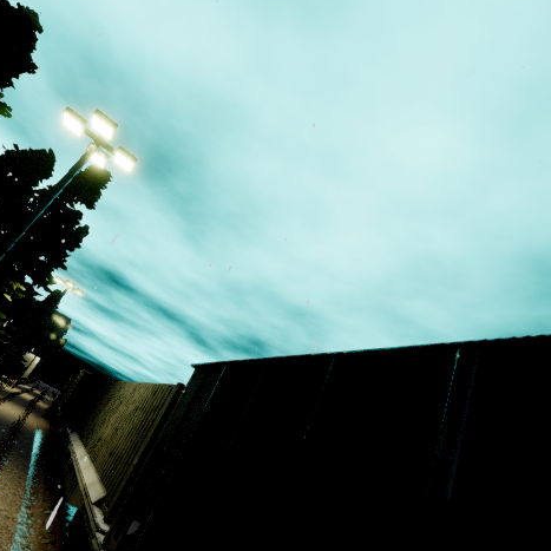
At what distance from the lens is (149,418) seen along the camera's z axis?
7.85 m

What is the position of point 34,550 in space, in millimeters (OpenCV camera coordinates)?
(-5176, 5869, 7487)

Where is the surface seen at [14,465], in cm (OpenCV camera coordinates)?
(-944, 682, 1266)

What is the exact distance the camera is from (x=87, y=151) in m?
11.3

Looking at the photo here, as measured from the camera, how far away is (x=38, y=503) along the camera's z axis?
1031 centimetres

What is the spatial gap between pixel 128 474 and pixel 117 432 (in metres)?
3.13

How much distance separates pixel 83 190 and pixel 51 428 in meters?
18.2

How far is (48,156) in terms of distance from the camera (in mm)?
18748

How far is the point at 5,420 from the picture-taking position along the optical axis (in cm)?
2024

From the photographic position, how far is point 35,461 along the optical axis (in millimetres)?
15027

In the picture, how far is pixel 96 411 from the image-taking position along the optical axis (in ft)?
46.6

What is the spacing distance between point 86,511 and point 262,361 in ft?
17.7

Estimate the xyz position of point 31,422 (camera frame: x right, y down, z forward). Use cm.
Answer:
(-1710, 1024, 2467)

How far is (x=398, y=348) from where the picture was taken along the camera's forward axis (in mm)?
2756

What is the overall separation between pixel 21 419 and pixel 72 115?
70.6 ft

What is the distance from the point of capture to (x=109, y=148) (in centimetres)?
1175
